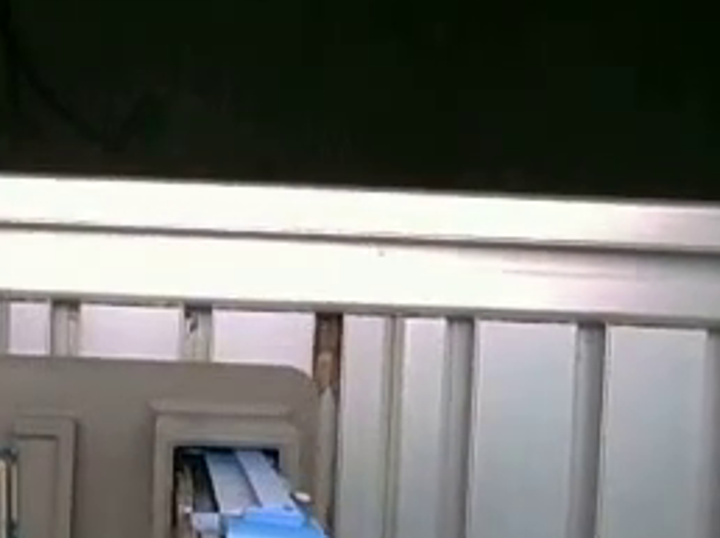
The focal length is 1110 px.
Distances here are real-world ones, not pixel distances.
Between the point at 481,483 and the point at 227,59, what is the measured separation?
86.5 centimetres

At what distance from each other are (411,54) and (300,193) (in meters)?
0.87

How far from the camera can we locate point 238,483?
241 millimetres

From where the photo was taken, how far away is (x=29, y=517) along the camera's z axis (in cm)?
30.3

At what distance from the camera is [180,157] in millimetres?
1130

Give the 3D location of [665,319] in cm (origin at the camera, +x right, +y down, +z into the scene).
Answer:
(9.0, 1.6, 35.1)

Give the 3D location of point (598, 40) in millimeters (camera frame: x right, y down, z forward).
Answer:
(242, -237, 1209)

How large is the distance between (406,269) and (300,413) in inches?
2.14

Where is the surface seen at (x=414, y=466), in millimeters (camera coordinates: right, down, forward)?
(15, 60, 338)

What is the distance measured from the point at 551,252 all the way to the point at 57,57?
877 mm

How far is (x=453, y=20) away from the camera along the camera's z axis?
1.18m

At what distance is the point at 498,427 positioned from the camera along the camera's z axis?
1.124ft

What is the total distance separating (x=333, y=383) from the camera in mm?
339

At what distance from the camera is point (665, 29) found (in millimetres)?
1222

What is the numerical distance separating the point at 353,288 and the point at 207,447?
2.86 inches

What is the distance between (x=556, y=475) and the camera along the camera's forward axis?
13.58 inches

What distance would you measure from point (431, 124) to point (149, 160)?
0.29m

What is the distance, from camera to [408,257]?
0.34 metres
